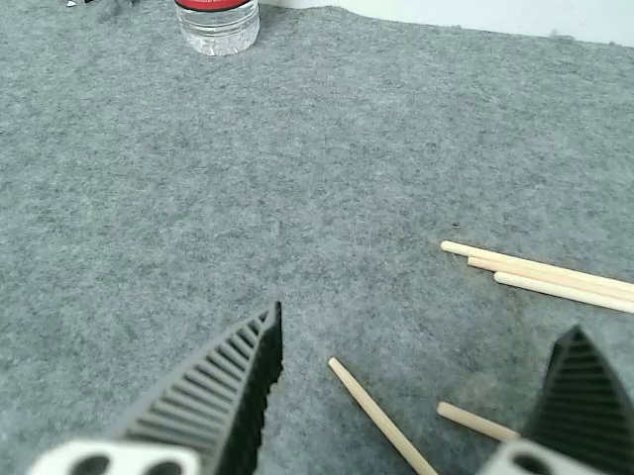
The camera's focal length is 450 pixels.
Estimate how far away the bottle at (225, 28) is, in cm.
29.8
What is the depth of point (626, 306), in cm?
19.1
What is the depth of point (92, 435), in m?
0.168
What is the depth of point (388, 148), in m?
0.250
